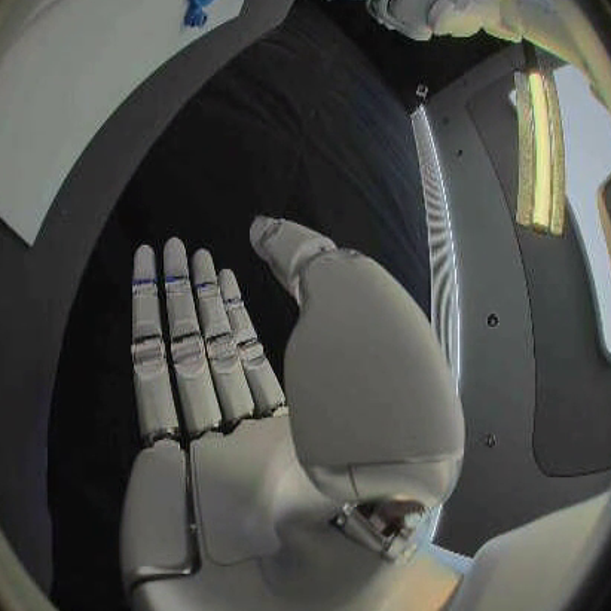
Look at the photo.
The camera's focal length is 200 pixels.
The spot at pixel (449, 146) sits 1.35 m from the camera.
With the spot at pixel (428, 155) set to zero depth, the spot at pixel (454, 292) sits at -0.32 m.
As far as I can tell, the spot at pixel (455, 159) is 1.30 m from the camera.
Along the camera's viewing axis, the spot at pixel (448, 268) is 1.27 m out.
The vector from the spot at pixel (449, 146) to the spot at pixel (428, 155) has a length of 0.23 m.
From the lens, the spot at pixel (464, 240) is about 1.22 m away.
